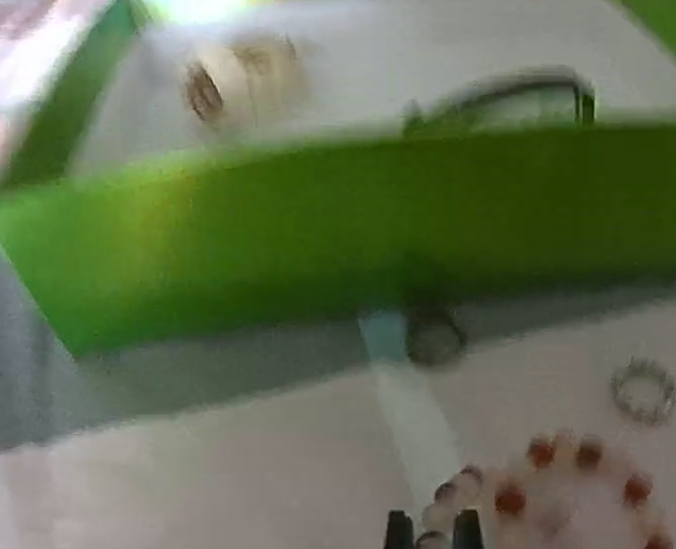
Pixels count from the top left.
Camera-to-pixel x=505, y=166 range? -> I'd say 16.8 cm.
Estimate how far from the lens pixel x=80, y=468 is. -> Close to 18.1 cm.
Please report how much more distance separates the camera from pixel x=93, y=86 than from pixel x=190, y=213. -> Pixel x=93, y=86 is farther by 9.0 cm.
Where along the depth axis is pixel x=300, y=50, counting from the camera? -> It's 34.1 cm away.
